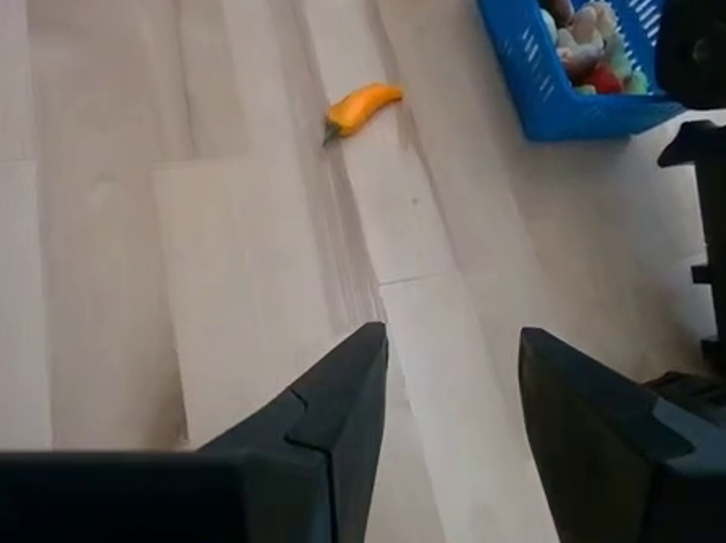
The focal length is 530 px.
The orange pepper sits 0.198 m from the gripper's fingertips.
The z-distance from the camera to the blue basket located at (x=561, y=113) is 0.292 m.
I need to move sideways to line up with the blue basket, and the move is 0.074 m to the right.
